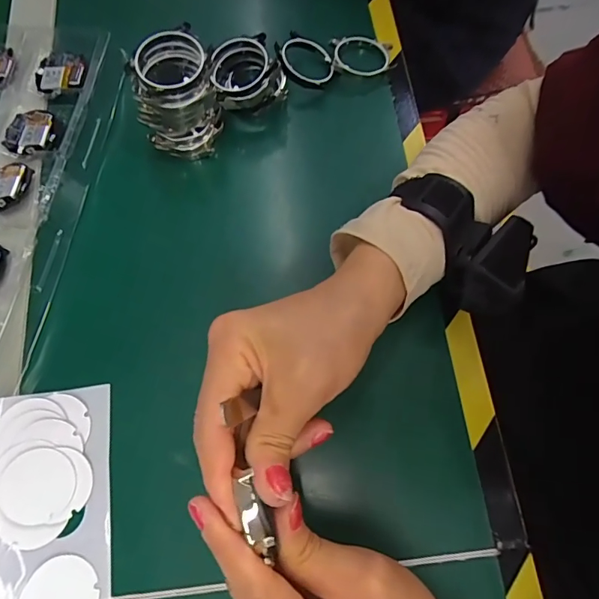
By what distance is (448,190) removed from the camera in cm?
25.8

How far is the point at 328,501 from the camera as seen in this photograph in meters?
0.34

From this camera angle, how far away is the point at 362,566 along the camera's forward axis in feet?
0.63

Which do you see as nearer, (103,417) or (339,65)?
(103,417)

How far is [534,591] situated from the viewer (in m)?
0.26

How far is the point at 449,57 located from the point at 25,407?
0.66 m

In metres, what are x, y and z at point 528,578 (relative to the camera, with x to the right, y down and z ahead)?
(0.127, 0.154, 0.261)

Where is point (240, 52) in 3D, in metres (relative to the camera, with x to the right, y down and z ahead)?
(-0.045, -0.188, 0.334)

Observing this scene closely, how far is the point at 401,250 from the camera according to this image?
0.776ft

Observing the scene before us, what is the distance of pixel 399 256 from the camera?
0.23 metres

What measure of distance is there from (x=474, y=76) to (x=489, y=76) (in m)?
0.03

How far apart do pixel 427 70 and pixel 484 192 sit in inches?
18.26

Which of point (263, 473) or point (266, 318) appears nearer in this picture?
point (263, 473)

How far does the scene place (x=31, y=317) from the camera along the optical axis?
12.30 inches

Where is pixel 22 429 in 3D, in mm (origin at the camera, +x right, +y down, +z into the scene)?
(-169, 79, 279)

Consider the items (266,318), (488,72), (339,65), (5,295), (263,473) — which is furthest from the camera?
(488,72)

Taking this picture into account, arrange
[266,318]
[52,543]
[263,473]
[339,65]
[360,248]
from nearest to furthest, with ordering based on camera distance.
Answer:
1. [263,473]
2. [266,318]
3. [360,248]
4. [52,543]
5. [339,65]

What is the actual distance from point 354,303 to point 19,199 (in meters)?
0.27

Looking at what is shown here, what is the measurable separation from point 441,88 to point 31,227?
0.61 m

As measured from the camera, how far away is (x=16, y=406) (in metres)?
0.28

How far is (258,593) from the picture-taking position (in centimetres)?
17.0

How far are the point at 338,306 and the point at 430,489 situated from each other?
0.19 meters

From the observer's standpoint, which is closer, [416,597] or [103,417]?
[416,597]
